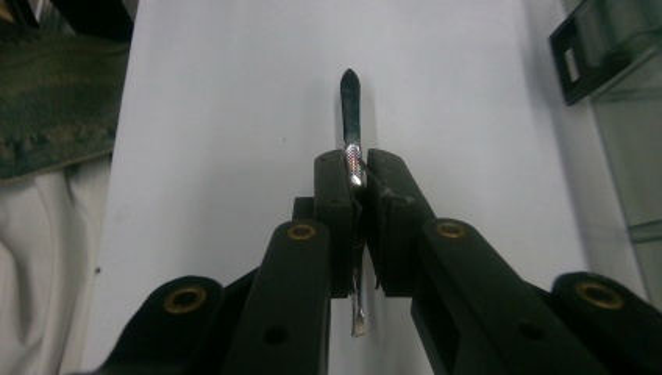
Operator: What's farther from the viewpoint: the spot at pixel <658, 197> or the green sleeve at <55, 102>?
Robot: the green sleeve at <55, 102>
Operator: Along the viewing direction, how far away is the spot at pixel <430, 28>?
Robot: 133 mm
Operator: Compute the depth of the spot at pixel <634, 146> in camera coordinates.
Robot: 100 mm
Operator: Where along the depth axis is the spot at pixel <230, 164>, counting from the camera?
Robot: 125 mm
